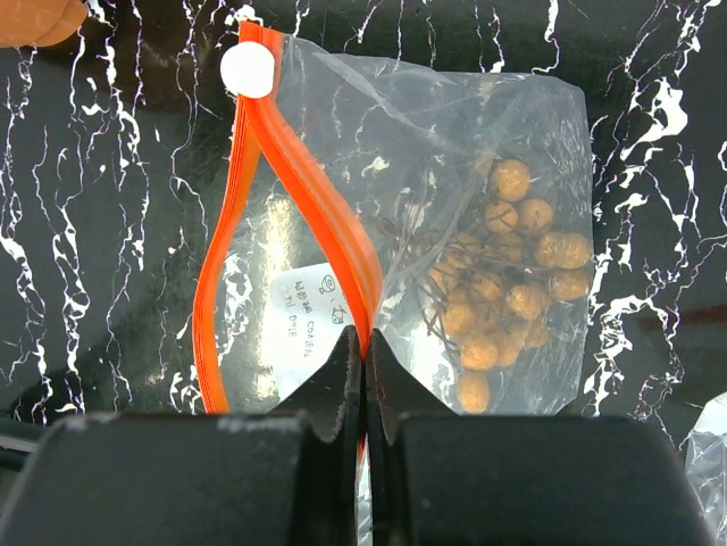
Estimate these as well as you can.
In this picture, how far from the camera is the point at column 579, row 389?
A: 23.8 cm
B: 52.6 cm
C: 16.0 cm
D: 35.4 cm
D
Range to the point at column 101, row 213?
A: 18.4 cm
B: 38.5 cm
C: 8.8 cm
B
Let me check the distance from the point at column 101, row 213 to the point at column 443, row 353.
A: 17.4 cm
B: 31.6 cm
B
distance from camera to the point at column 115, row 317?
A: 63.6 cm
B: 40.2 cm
B
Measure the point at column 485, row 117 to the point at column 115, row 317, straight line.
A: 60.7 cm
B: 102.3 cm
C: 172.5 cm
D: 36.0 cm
D
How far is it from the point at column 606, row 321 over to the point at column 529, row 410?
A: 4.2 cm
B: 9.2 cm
B
